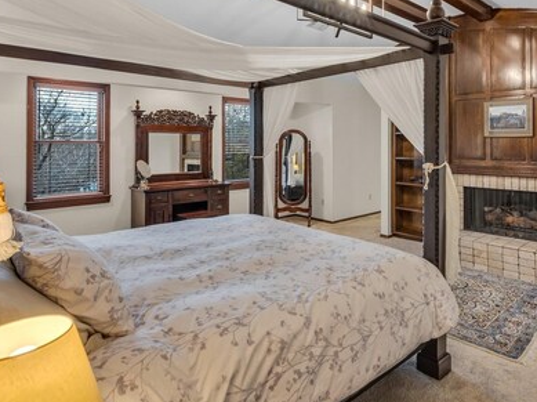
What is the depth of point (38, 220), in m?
2.005
